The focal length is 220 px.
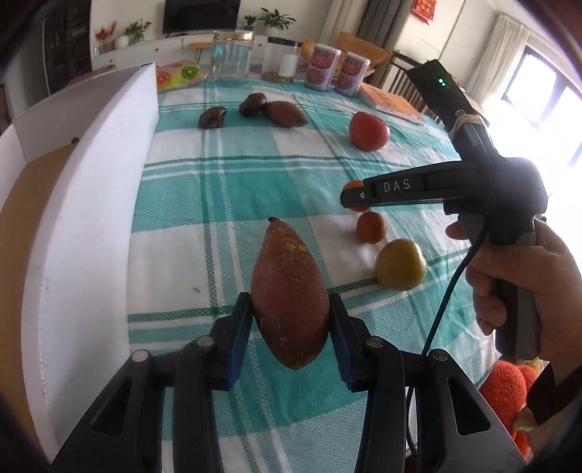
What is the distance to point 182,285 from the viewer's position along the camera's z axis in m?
0.160

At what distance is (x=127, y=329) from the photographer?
12.8cm

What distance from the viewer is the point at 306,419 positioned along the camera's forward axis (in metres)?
0.124

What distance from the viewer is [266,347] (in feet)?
0.495

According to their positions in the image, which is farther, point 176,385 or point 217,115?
point 217,115

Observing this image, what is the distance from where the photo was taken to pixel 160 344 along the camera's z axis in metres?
0.132

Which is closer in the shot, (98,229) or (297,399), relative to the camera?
(98,229)

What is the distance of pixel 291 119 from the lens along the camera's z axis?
0.980 feet

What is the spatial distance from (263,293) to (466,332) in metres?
0.253

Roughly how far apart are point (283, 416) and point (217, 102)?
43.9 cm

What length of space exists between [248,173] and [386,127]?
0.764 ft

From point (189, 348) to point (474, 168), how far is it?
154 millimetres

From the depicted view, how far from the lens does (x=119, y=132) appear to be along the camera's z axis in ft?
0.435

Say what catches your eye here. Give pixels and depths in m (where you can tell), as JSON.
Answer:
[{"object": "reddish-brown sweet potato", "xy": [288, 291], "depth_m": 0.102}, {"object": "white foam board", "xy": [87, 218]}]

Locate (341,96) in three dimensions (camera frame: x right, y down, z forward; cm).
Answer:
(13.6, -36.8, 47.7)

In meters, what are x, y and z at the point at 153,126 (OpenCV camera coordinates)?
(-0.190, -0.162, 0.247)

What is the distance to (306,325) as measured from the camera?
3.75 inches

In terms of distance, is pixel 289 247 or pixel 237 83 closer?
pixel 289 247
